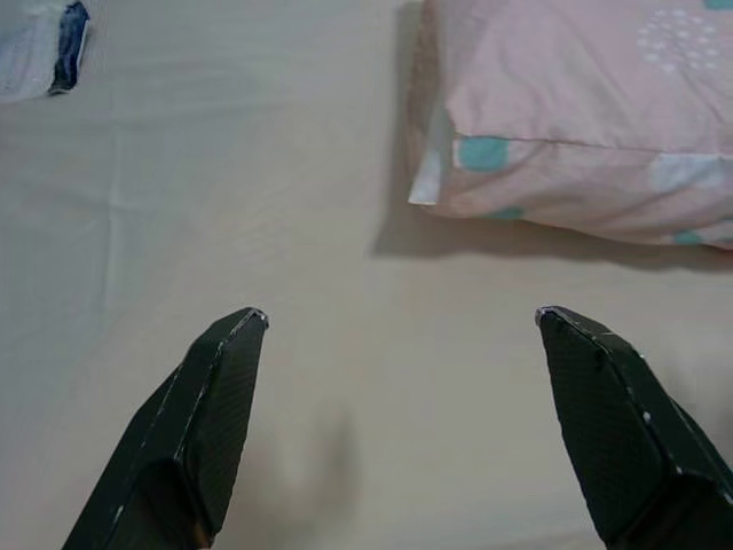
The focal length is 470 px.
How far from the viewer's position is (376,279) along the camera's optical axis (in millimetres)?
398

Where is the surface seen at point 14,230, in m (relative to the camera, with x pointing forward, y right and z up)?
(0.534, -0.411, 0.051)

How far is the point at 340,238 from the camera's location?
1.403 feet

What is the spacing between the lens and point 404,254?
0.406 meters

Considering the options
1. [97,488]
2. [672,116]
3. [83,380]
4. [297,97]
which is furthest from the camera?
[297,97]

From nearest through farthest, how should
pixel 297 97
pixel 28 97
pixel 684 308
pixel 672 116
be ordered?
pixel 672 116 → pixel 684 308 → pixel 297 97 → pixel 28 97

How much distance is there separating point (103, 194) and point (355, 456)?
0.425 metres

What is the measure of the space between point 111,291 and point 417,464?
0.336 metres

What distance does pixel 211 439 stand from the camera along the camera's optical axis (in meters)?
0.075

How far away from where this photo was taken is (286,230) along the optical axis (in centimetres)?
44.6

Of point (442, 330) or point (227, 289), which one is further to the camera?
point (227, 289)

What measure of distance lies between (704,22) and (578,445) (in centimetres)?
35.9

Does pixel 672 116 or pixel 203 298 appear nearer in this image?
pixel 672 116

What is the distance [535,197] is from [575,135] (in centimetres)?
4.3

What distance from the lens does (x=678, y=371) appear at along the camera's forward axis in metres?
0.331

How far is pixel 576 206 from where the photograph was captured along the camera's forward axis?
0.307 m

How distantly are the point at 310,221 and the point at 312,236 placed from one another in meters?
0.019

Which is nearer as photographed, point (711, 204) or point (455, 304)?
point (711, 204)

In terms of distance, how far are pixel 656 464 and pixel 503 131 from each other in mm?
250

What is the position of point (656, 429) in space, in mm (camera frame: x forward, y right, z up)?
(68, 42, -23)

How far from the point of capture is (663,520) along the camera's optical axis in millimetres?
68

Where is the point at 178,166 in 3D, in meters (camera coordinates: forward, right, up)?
(0.531, -0.221, 0.124)

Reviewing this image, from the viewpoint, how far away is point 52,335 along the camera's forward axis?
1.443ft
